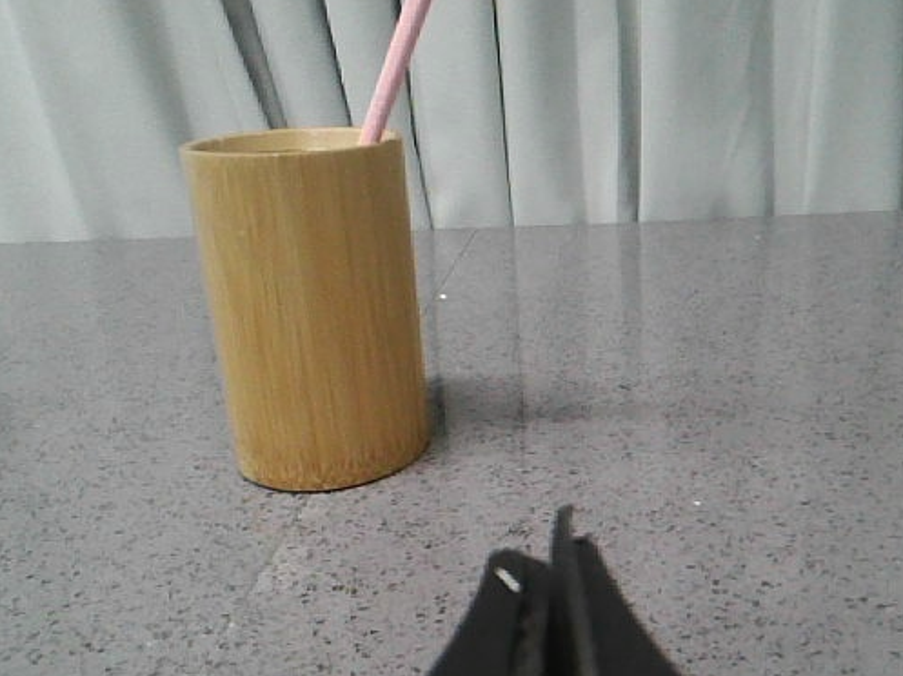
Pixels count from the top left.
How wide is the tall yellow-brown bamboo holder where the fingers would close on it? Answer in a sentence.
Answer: For the tall yellow-brown bamboo holder, the width is 0.075 m.
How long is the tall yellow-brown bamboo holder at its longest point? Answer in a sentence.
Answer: Tip to tip, the tall yellow-brown bamboo holder measures about 0.149 m.
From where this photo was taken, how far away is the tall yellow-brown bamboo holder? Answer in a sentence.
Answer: From where the picture was taken, the tall yellow-brown bamboo holder is about 0.322 m away.
